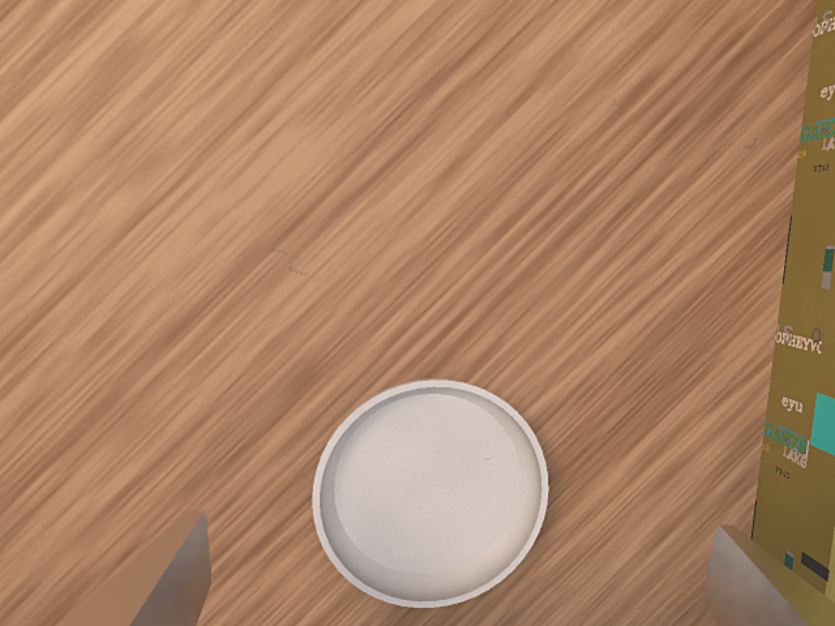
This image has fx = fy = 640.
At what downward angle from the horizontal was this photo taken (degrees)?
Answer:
Approx. 79°.
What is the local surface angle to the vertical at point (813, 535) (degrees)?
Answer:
Approx. 0°.
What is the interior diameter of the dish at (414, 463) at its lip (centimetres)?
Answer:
Approx. 6 centimetres.
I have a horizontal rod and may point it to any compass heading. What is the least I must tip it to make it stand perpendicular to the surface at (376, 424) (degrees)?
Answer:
Approx. 90°.
